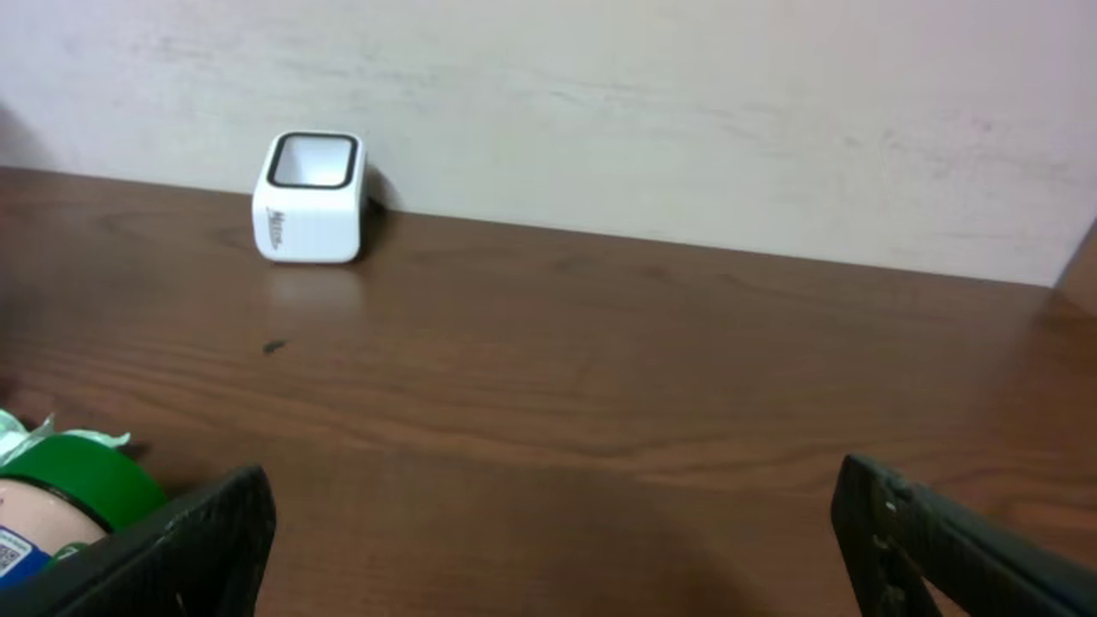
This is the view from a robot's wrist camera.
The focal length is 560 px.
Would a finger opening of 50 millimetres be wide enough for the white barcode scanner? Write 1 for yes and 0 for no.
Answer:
0
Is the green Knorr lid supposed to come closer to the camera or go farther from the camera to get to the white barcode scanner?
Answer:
Farther.
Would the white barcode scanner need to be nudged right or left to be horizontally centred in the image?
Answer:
Right.
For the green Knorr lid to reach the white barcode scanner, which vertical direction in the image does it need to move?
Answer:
Up.
